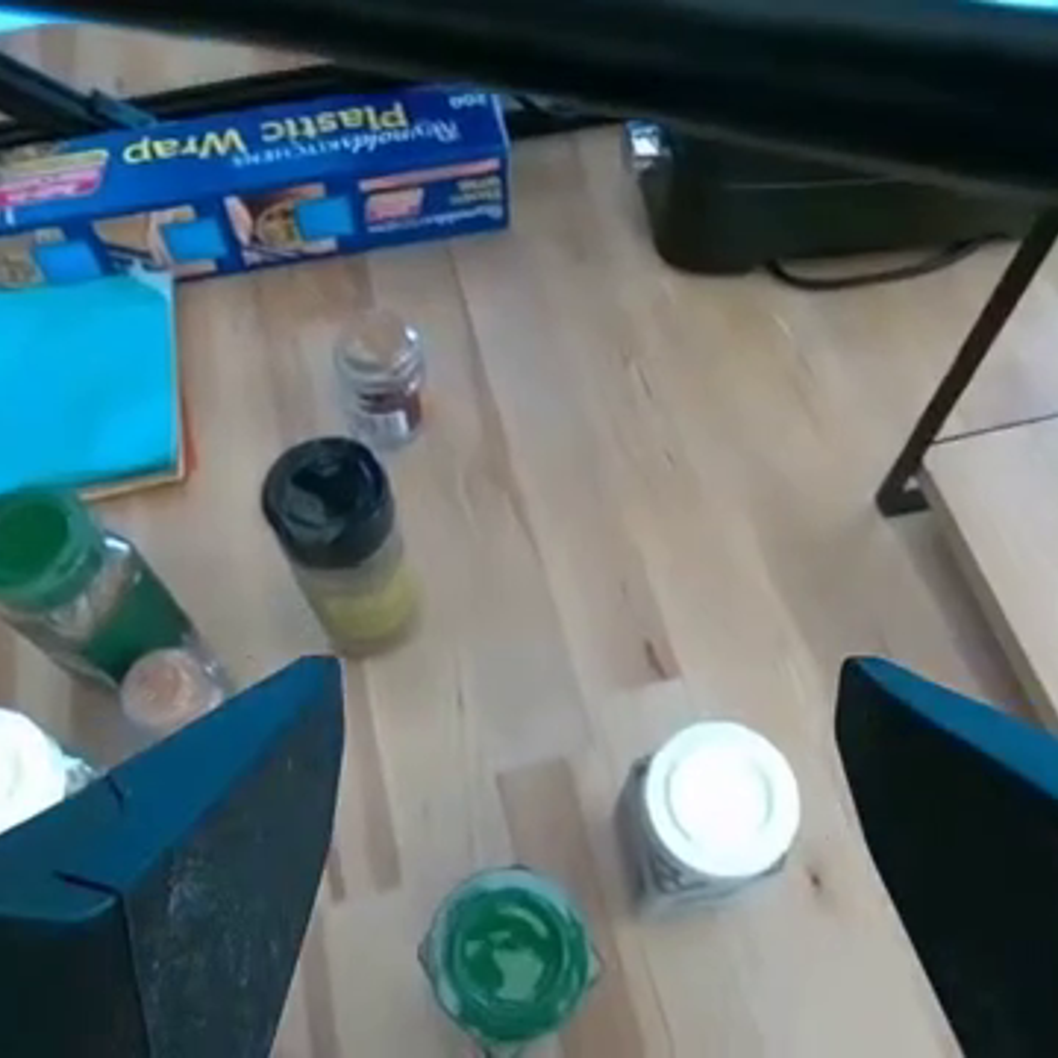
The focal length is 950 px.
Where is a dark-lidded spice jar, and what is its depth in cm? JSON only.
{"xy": [327, 501], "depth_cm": 32.5}
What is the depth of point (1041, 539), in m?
0.380
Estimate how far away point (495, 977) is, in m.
0.253
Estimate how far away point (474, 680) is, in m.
0.405
